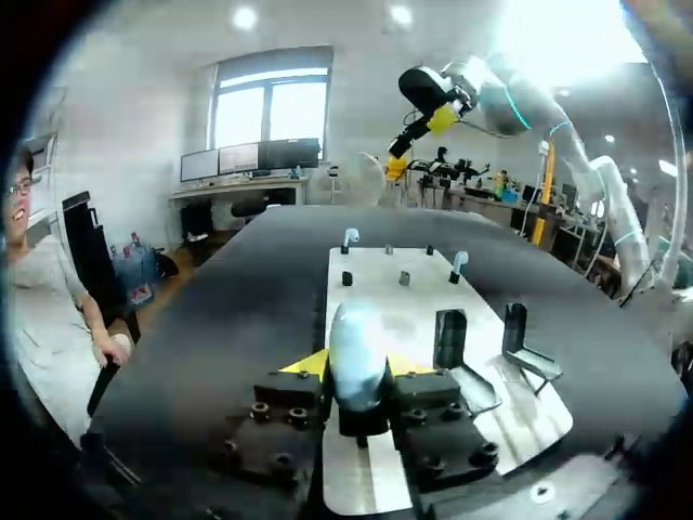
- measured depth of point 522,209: 1.447 m
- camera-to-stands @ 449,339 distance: 0.124 m
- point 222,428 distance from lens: 0.088 m
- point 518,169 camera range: 2.431 m
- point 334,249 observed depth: 0.313 m
